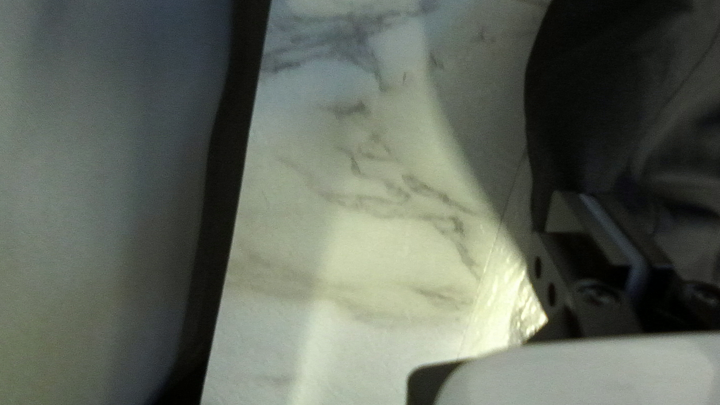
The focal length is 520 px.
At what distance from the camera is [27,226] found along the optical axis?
0.667 ft

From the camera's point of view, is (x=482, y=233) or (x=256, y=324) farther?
(x=256, y=324)

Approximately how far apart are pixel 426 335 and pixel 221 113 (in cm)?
18.3

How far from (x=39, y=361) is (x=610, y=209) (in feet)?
0.79

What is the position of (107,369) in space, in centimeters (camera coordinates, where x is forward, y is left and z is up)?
(28.9, 14.3, -9.5)

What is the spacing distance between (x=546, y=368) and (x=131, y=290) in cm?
27.0

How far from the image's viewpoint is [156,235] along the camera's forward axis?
0.988 feet

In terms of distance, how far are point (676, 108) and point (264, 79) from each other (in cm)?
21.6

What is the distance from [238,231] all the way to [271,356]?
0.09 m

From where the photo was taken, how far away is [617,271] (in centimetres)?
11.3

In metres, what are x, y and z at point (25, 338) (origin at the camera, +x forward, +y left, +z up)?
(0.218, 0.142, -0.058)

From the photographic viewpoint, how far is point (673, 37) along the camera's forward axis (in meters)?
0.21

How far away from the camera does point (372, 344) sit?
32.2cm

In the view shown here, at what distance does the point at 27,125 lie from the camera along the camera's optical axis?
0.629 ft

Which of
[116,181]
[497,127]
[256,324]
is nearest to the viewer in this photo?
[116,181]

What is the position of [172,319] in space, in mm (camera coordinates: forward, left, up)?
(347, 127, -79)

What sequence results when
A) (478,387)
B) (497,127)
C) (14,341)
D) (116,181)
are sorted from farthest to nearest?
1. (497,127)
2. (116,181)
3. (14,341)
4. (478,387)

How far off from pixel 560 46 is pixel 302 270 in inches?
7.51

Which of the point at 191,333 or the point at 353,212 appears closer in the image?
the point at 353,212

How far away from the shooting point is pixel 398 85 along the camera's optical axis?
0.29m

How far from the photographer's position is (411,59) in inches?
11.24

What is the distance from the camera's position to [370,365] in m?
0.33

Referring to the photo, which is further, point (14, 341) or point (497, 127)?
point (497, 127)
